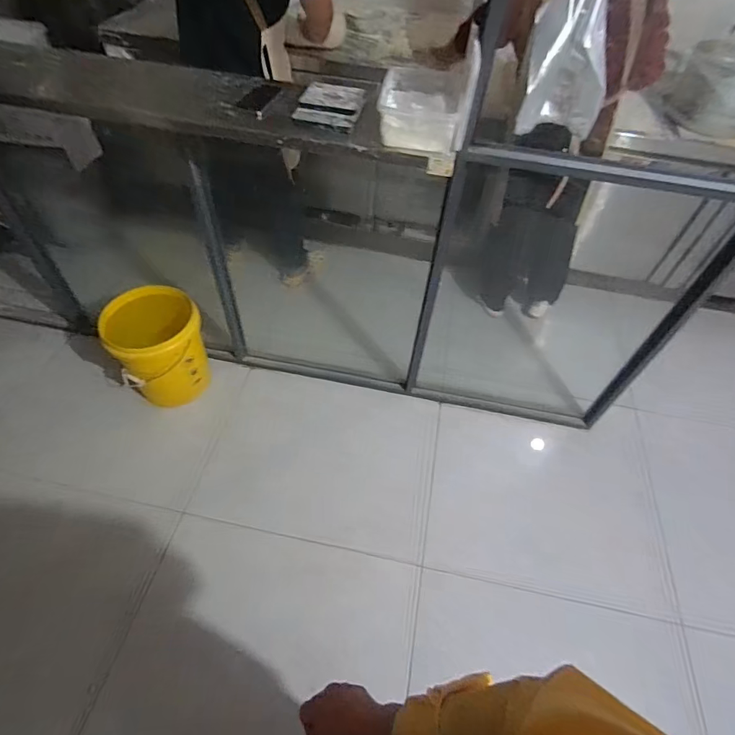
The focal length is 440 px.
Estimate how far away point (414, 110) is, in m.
0.923
